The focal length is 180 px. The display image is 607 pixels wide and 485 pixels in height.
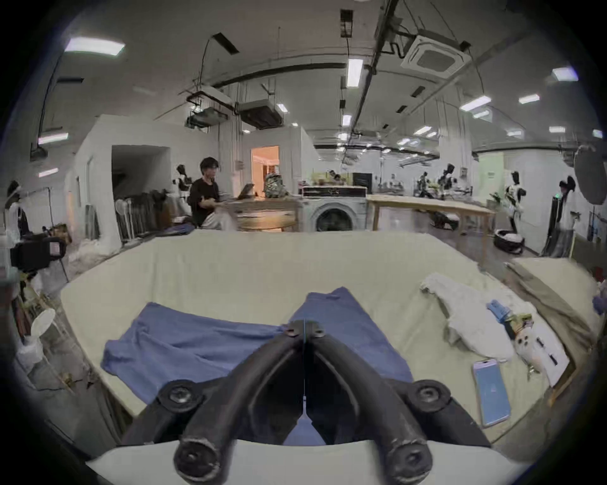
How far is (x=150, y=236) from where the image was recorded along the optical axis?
3.428 metres

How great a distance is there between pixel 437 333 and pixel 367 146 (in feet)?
29.291

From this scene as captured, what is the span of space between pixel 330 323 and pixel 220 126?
7347mm

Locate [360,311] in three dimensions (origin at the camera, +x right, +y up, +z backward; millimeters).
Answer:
(142, -170, -408)

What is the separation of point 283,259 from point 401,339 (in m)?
0.538

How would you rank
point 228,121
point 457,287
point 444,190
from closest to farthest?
1. point 457,287
2. point 444,190
3. point 228,121

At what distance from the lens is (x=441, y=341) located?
0.280 metres

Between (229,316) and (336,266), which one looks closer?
(229,316)

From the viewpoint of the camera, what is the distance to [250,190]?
209.8 cm

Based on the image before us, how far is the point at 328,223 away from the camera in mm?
1692

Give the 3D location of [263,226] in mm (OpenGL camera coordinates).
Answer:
(-440, 183, -1960)

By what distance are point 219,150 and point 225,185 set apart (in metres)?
1.359

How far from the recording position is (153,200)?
3722 millimetres

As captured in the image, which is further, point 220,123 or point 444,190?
point 220,123

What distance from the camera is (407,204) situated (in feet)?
4.824

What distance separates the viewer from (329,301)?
460 millimetres

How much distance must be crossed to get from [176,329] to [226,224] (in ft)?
5.451

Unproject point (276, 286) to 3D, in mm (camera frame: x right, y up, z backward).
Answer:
(-86, -139, -556)

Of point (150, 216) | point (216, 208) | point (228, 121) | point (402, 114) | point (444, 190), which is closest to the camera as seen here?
point (216, 208)

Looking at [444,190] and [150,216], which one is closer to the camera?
[444,190]

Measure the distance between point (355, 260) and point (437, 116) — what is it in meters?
7.796

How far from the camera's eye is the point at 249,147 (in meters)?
6.159

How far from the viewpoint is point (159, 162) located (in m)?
3.901
